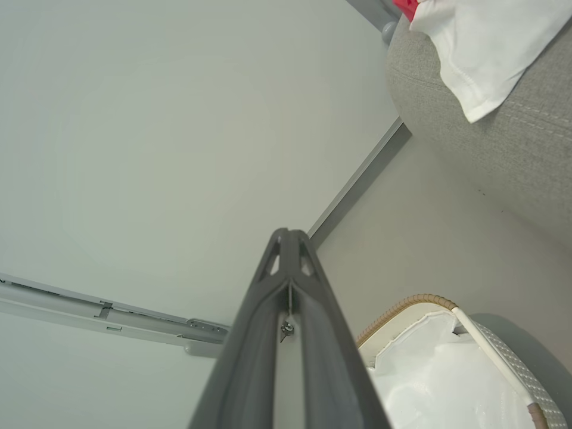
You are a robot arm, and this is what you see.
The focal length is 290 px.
pixel 193,87 distance from lens: 0.536 m
est. distance pixel 440,283 to pixel 312,139: 0.381 m
pixel 224,139 to pixel 309,112 dist: 0.188 m
less depth (pixel 440,283 vs pixel 224,139): pixel 440,283
camera depth of pixel 40,47: 0.449 m
